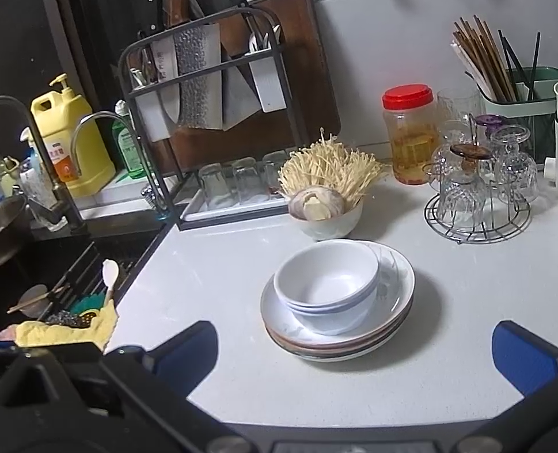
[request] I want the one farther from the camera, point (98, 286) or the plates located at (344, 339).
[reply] Point (98, 286)
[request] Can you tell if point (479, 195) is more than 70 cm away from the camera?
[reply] No
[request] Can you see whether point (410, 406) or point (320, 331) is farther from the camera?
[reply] Point (320, 331)
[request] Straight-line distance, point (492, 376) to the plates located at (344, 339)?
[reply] 16.5 cm
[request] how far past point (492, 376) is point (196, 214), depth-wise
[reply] 46.5 cm
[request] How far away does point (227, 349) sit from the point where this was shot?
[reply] 53.4 cm
